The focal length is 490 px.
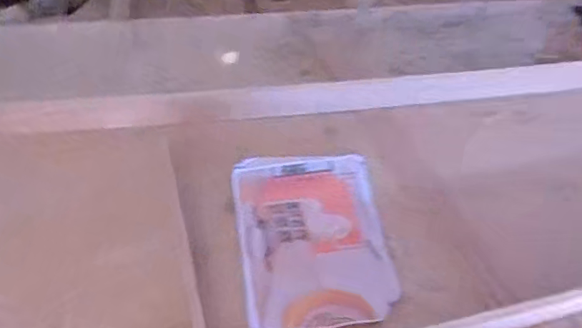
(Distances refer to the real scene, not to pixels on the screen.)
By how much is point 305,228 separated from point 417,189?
8.55 inches

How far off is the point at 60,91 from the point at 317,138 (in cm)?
48.9

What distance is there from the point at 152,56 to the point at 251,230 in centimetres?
49.2

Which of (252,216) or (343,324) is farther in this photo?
(252,216)

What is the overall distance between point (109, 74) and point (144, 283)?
51.4cm

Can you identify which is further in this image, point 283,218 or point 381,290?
point 283,218

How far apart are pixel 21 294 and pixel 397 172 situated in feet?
1.972

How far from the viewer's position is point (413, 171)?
83.4 cm

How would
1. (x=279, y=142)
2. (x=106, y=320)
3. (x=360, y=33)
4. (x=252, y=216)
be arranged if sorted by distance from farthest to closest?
(x=360, y=33), (x=279, y=142), (x=252, y=216), (x=106, y=320)

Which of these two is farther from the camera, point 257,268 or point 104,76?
point 104,76

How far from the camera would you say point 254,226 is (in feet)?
2.398

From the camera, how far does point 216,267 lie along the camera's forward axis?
2.389 feet

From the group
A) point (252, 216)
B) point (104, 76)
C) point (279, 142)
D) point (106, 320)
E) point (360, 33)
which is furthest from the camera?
point (360, 33)

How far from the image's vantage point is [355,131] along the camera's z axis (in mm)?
836

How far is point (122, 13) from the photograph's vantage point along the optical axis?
91.42 inches

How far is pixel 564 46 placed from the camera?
1194 mm

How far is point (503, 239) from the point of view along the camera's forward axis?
77.5 centimetres

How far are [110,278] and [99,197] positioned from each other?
0.405 feet

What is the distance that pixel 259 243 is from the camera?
711 millimetres

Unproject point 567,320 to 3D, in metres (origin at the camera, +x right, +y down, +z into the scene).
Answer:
(0.378, 0.214, 0.649)

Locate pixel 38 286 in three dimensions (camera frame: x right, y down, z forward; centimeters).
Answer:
(-34.9, 16.9, 67.3)

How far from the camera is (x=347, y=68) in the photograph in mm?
1134

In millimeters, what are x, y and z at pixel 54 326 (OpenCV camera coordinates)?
(-313, 216, 642)
